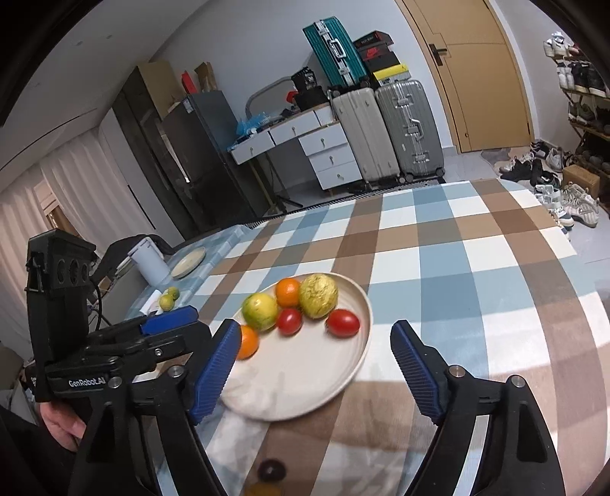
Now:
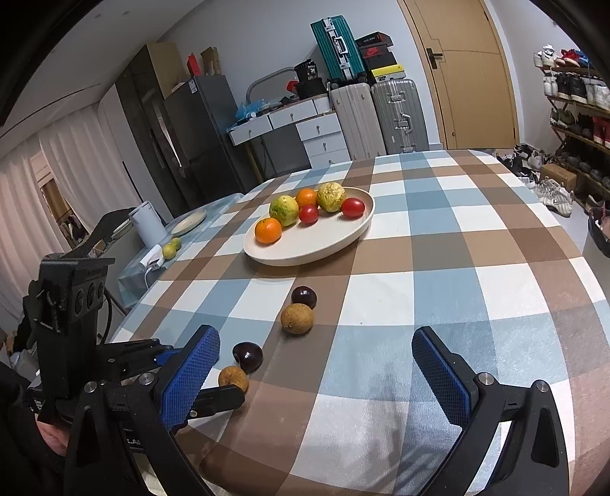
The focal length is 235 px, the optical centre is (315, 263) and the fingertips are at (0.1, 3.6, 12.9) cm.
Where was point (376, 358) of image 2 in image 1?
out of view
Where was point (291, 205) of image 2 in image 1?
[265, 312]
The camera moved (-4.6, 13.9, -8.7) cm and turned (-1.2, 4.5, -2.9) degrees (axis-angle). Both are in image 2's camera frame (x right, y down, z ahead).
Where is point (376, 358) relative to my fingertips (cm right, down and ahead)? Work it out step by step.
Match in image 1: out of view, so can't triangulate
Depth by eye ≈ 16.5 cm
Right of the camera ≈ 4.7 cm
Down from the camera ≈ 7.2 cm
Offset = (right, down, depth) - fingertips = (4.7, 7.2, 16.5) - (0.1, 3.6, 12.9) = (4.6, 3.6, 3.6) cm
If I closed now, would that point be between the fingertips? no
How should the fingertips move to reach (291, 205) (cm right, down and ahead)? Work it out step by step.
Match in image 1: (265, 312)
Lens distortion: small
Corrected for the turn = (265, 312) rotated by (1.2, -4.5, 2.9) degrees = (243, 305)
Shift in y = 305 - 205 = 100 px
Pixels from centre = 305 - 263 = 42 px
Depth = (focal length * move down - pixels from centre * move ahead) / shift = (235 * 13.9 - 42 * (-8.7)) / 100 = (3266.5 - (-365.4)) / 100 = 3631.9 / 100 = 36.3 cm
Right of the camera ≈ -3.9 cm
Down from the camera ≈ -9.2 cm
Offset = (right, down, depth) - fingertips = (-3.9, -9.2, 36.3) - (0.1, 3.6, 12.9) = (-4.0, -12.8, 23.4) cm
If I closed now, would that point be between the fingertips? no
